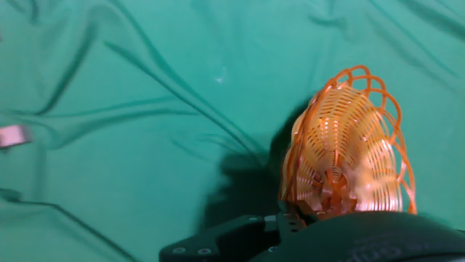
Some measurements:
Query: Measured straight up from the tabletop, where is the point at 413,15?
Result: Its height is 0.0 cm.
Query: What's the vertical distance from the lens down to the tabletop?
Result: The camera is at 37.9 cm.
